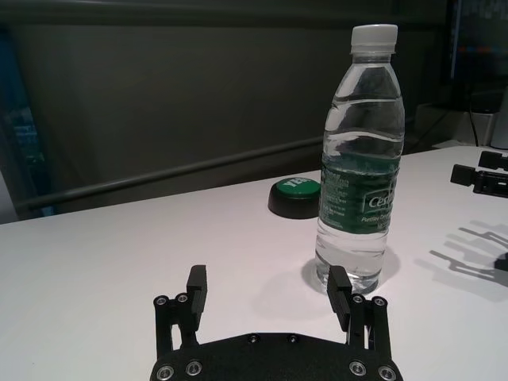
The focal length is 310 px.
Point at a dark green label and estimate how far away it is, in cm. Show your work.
Pixel: (355, 204)
Opposite edges: (321, 197), (391, 203)
Apparent size = sqrt((391 - 321)**2 + (203 - 197)**2) = 70 px
Real size ~ 5.9 cm
Distance from the camera = focal length * real size / apparent size = 310 * 5.9 / 70 = 26.1 cm
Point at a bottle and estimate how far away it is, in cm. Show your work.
Pixel: (363, 128)
Opposite edges: (323, 153), (398, 161)
Apparent size = sqrt((398 - 323)**2 + (161 - 153)**2) = 75 px
Real size ~ 6.1 cm
Distance from the camera = focal length * real size / apparent size = 310 * 6.1 / 75 = 25.2 cm
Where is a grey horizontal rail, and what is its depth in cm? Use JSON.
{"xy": [89, 190], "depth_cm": 67.9}
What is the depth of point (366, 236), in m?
0.270
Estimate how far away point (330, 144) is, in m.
0.260
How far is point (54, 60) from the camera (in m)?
0.747
